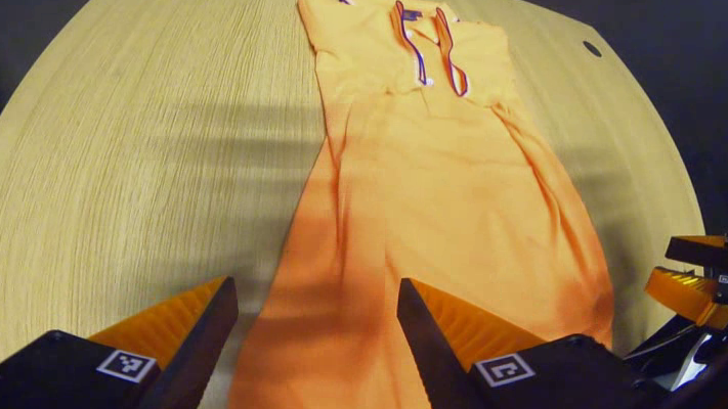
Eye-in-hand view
1. please estimate depth for the orange polo shirt at x=422, y=185
Use centimetres.
27.6cm
2. Let me know whether the wooden table at x=125, y=144 is farther from the camera than 54cm. Yes or no?
no
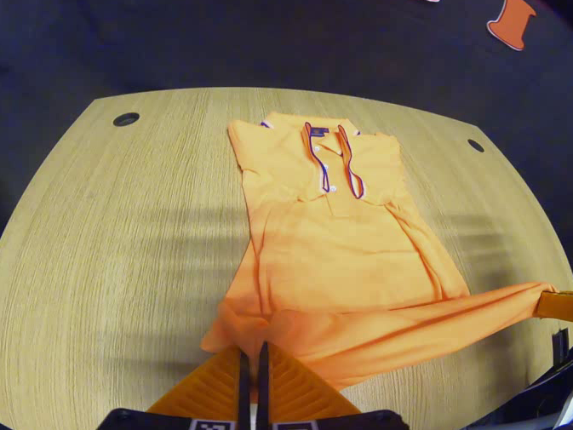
3. please estimate depth for the shirt at x=334, y=251
Use centimetres.
31.0cm
4. Let me know whether the table at x=93, y=263 is farther from the camera than 20cm. Yes or no?
yes
